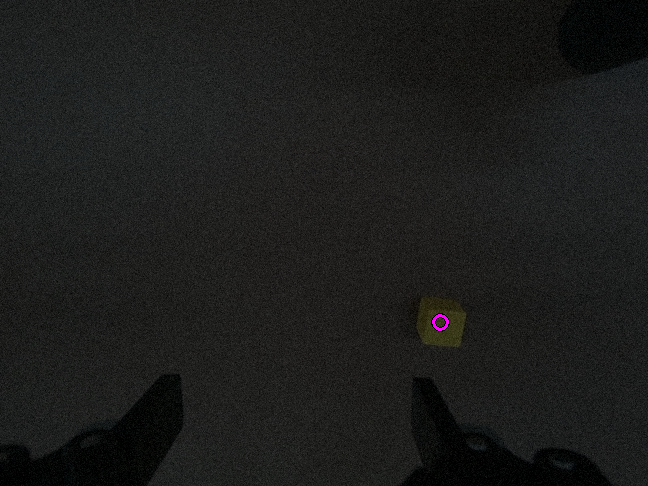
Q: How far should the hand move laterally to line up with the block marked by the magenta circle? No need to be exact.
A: Right 161 mm.
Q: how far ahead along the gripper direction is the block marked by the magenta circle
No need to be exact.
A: Around 334 mm.
